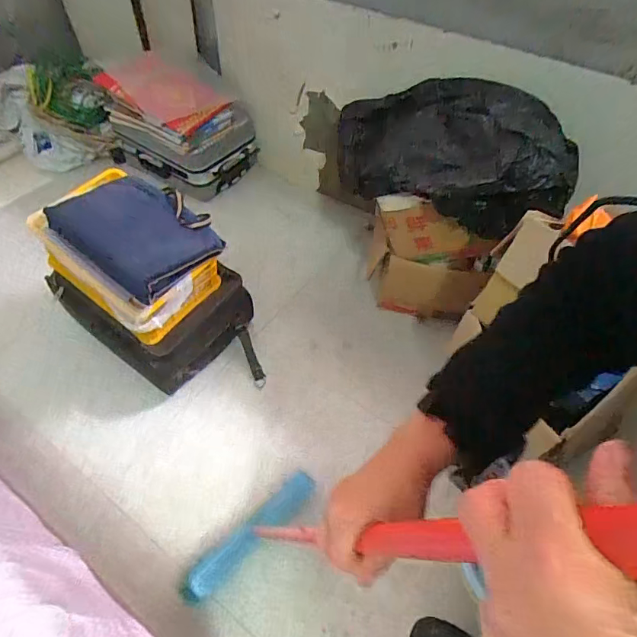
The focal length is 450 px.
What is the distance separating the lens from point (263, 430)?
4.216 feet

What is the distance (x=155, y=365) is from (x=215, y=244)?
39.7cm

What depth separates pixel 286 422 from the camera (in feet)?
4.25

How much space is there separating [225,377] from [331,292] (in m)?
0.44

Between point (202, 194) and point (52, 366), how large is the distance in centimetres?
89.2

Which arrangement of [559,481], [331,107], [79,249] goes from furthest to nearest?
[331,107], [79,249], [559,481]

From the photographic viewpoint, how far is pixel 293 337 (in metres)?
1.42

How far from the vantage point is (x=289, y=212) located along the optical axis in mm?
1660

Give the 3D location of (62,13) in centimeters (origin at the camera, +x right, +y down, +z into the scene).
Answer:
(-98.3, -117.4, 173.8)

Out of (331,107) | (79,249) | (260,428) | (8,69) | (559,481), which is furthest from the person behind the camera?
(8,69)

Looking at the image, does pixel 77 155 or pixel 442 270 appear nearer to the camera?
pixel 442 270

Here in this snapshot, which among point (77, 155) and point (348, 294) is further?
point (77, 155)

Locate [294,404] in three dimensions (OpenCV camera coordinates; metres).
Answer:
(-0.070, 0.252, 1.327)

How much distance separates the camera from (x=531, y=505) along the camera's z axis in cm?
16.7

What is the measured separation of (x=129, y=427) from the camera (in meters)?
1.25

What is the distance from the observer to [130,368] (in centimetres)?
130.3

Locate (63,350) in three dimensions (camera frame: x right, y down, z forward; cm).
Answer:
(-72.1, 9.2, 127.8)

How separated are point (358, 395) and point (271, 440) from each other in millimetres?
287

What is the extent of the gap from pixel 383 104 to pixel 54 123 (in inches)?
51.69

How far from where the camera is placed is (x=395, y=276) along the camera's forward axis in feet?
4.63

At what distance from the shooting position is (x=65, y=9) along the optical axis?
5.696ft

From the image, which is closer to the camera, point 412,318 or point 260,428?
point 260,428

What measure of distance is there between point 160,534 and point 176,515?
70 mm
